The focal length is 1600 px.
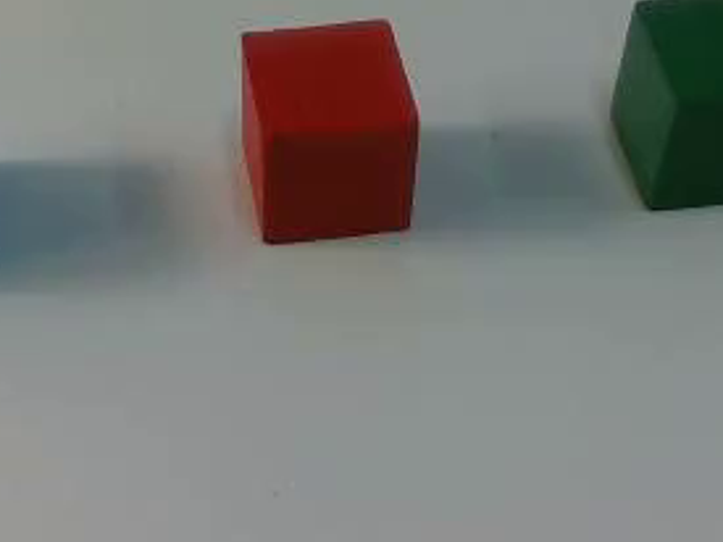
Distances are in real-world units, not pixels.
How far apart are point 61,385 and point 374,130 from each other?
122mm

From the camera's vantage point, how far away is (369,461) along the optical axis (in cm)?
46.4

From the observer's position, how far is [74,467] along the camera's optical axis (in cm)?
45.8

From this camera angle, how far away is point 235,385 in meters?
0.480

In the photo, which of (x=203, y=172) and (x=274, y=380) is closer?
(x=274, y=380)

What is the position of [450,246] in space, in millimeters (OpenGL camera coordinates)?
(29, 8, -522)

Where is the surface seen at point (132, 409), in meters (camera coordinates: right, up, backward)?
(-0.068, -0.041, -0.472)

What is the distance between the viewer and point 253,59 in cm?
50.3

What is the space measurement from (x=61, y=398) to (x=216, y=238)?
8.0cm

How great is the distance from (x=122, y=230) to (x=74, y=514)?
0.366 feet

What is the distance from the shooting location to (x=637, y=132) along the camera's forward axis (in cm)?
53.8

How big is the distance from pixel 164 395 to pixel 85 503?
4.4 centimetres

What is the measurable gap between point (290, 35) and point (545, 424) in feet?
0.481

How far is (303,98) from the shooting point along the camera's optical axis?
0.493 meters

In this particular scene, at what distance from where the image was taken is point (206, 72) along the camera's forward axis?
1.889 ft

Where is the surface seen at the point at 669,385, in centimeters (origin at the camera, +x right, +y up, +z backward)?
(9.1, -3.4, -48.7)

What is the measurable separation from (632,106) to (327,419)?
15.3 cm

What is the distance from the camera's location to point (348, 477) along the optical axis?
459 millimetres

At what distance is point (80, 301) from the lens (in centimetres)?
50.1
